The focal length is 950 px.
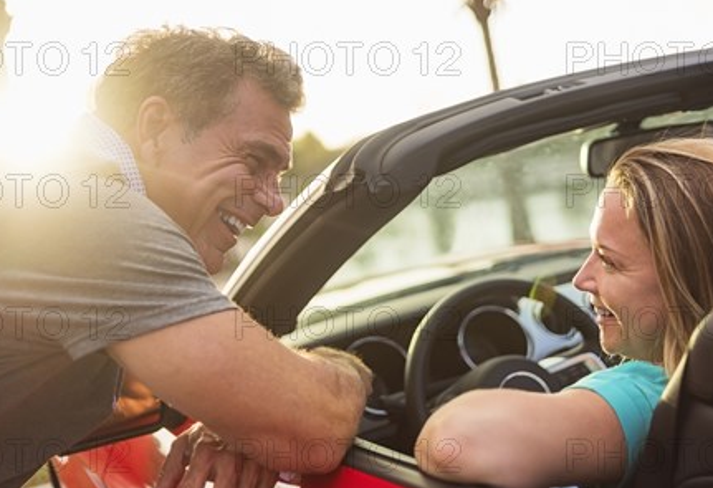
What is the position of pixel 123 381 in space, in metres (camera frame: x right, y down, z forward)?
(-0.58, 0.34, 2.40)

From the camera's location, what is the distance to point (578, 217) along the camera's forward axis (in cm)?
469

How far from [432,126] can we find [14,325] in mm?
867

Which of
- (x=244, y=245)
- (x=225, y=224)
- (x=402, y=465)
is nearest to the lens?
(x=402, y=465)

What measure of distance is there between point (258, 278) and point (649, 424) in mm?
900

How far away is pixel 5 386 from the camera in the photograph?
195 cm

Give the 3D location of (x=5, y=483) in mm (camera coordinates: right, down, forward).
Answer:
(-826, 565, 2269)

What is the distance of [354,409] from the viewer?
72.4 inches

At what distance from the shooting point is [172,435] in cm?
238

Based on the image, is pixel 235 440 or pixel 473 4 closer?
pixel 235 440

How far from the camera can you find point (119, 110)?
2.36 m

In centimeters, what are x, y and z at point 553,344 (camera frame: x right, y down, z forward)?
(63, 32, 300)

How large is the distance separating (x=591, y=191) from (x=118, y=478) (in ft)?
5.55

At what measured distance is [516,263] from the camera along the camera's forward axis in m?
3.49

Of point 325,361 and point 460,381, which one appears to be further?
point 460,381

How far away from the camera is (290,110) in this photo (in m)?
2.53

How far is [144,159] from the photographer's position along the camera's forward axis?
7.64ft

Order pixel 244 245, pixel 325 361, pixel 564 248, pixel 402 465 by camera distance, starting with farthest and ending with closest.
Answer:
pixel 244 245 → pixel 564 248 → pixel 325 361 → pixel 402 465

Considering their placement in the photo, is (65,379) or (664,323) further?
(65,379)

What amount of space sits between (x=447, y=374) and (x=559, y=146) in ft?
2.66

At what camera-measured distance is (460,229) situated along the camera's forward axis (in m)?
4.34

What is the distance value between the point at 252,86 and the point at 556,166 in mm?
1323

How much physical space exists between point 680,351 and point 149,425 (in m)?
1.26
